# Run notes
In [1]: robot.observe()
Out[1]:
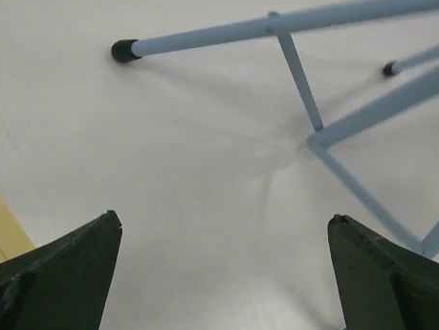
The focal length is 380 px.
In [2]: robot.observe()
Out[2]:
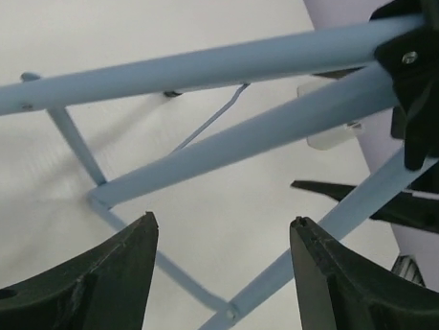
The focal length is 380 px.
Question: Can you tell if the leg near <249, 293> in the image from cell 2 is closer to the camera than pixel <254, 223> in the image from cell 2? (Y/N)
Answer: Y

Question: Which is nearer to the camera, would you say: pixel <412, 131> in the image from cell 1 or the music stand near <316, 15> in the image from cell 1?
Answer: the music stand near <316, 15> in the image from cell 1

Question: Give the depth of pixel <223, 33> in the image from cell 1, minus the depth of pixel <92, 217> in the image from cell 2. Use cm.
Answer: -7.1 cm

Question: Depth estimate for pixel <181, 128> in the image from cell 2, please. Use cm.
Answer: approx. 41.9 cm

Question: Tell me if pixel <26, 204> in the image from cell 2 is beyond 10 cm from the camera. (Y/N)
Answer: Y

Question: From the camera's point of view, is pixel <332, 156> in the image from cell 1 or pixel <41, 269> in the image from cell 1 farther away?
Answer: pixel <332, 156> in the image from cell 1

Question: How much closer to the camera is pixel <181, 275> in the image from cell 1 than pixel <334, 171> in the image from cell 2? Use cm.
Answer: 33.0 cm

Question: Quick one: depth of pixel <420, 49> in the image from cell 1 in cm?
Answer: approx. 51.6 cm

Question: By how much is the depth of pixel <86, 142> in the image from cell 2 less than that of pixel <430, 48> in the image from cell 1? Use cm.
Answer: 18.6 cm

